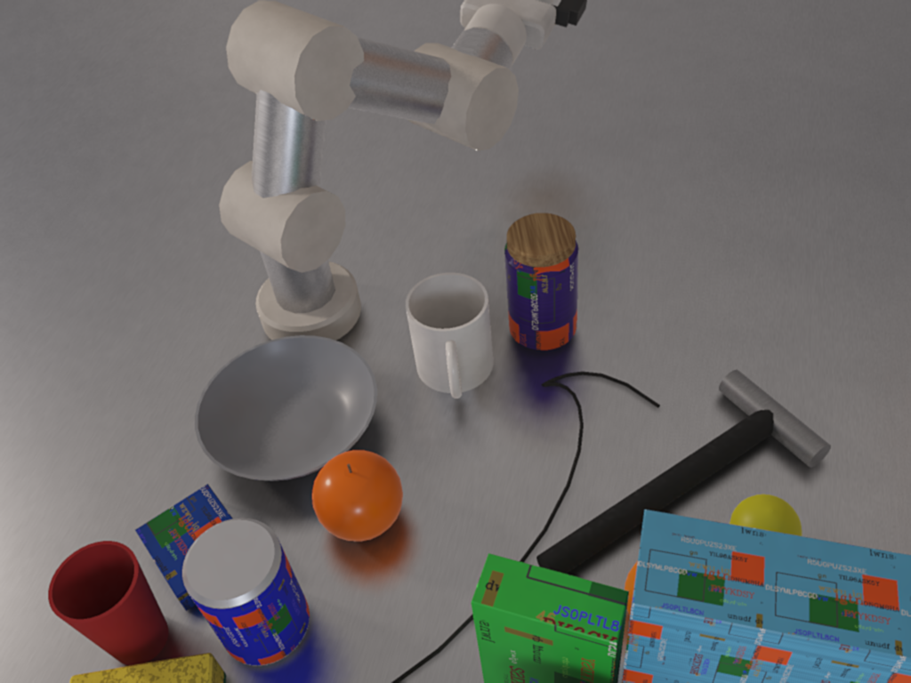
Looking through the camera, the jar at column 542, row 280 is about 83.2 centimeters away.
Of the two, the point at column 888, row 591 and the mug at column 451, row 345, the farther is the mug at column 451, row 345.
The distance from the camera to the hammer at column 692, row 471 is 76.9 centimeters.
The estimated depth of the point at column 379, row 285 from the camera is 99.9 centimeters.
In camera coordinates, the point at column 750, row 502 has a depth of 71.4 centimeters.
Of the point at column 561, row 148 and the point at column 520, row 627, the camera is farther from the point at column 561, row 148.
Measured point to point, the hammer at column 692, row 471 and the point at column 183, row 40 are 111.2 centimeters apart.
